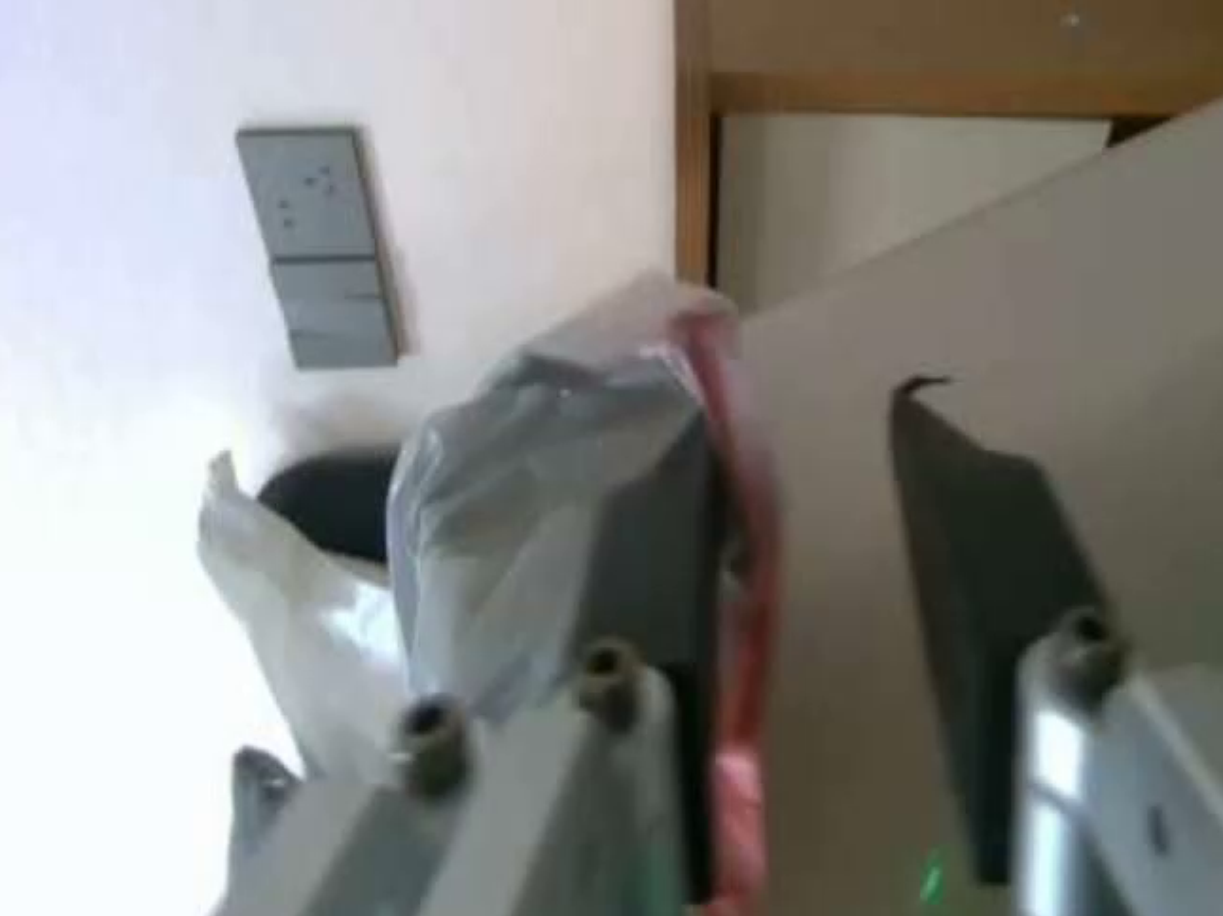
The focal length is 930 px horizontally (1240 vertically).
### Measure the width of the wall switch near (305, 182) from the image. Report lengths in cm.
8.6 centimeters

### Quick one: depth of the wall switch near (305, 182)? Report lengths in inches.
28.2 inches

